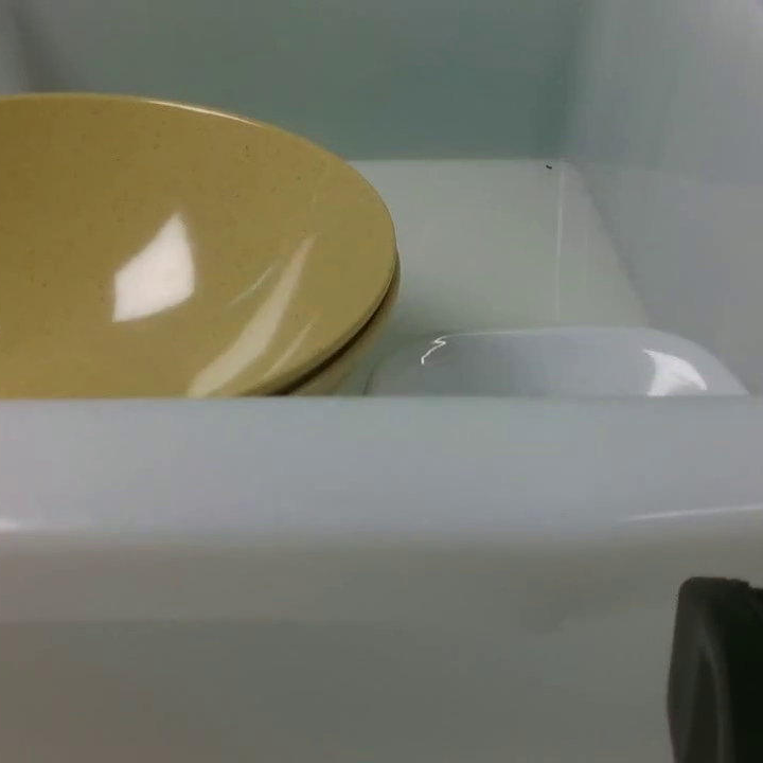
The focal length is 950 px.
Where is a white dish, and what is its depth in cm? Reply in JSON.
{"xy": [562, 361], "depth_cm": 32.7}
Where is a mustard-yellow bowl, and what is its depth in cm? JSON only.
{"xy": [30, 245], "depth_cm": 37.0}
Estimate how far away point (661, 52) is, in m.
0.442
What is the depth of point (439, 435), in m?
0.136
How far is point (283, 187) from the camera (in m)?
0.362
